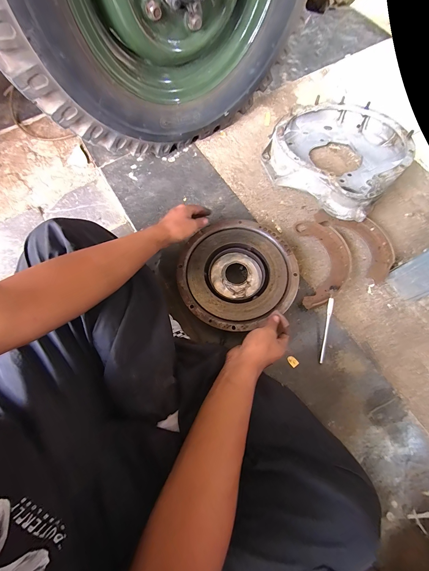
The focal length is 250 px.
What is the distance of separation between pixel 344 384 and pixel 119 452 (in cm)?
44.4

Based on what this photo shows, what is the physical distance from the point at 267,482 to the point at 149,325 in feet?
0.929

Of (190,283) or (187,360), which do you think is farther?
(190,283)

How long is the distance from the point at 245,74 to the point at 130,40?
0.295m

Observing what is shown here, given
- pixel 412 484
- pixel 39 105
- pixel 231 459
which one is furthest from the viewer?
pixel 39 105

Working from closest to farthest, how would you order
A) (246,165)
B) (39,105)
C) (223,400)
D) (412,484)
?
(223,400), (412,484), (39,105), (246,165)

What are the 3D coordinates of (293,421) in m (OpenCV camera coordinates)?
(0.114, 0.196, 0.358)

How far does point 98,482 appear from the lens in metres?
0.338

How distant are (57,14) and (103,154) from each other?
39.0 cm

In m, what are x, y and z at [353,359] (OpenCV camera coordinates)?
(0.301, 0.161, 0.538)

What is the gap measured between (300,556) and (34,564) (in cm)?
25.1

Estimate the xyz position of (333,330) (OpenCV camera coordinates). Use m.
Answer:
(0.269, 0.101, 0.563)

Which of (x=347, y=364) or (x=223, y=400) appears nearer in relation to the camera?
(x=223, y=400)

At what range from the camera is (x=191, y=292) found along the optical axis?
21.36 inches

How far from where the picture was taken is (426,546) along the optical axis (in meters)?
0.420

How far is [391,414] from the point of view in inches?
19.63

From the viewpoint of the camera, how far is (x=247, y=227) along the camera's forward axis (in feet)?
1.956

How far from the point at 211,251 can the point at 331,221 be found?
32.3 cm

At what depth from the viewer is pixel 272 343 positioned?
39.6 cm

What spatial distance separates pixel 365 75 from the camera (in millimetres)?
869

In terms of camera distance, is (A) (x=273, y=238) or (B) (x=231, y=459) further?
(A) (x=273, y=238)

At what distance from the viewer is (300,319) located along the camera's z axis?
22.56 inches

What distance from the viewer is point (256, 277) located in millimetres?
577
